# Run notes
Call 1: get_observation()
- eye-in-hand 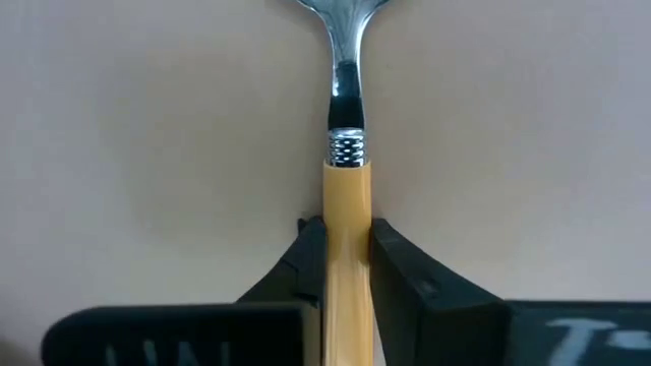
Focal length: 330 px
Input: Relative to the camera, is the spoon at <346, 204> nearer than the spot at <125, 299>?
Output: yes
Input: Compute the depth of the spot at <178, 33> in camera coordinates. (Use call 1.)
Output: It's roughly 7.7 cm from the lens.
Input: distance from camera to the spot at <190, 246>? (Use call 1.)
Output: 11.0 cm from the camera.
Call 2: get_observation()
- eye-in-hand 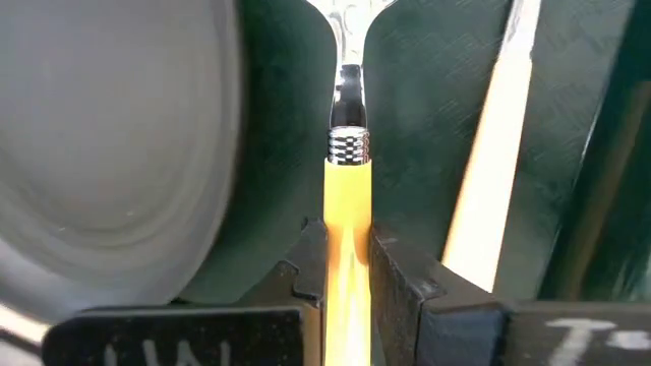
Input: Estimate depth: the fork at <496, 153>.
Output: The camera is 11.9 cm from the fork at <496, 153>.
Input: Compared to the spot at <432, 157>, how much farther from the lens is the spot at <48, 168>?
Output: It's 6.1 cm deeper.
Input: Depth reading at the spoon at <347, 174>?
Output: Depth: 10.1 cm.
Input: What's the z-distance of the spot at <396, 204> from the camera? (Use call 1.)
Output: 9.8 cm.
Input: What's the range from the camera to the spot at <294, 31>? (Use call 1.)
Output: Estimated at 7.5 cm.
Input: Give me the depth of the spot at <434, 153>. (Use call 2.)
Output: It's 12.8 cm away.
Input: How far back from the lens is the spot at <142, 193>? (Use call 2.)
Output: Its depth is about 17.3 cm.
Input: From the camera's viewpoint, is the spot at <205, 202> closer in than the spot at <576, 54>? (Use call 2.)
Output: no
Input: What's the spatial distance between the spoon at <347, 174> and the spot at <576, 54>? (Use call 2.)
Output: ~8.7 cm
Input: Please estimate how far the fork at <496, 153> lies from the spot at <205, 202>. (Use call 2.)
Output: I'd say 13.2 cm.
